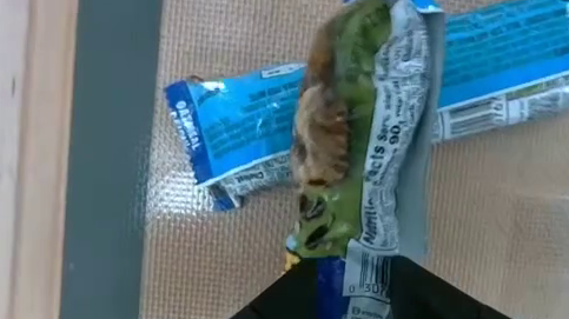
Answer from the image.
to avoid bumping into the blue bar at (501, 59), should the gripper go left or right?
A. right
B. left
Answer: B
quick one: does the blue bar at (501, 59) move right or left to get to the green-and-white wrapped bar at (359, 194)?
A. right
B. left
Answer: B
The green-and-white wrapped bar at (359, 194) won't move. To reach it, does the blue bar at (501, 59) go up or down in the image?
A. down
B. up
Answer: A
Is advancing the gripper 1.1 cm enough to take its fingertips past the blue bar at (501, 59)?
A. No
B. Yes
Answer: A
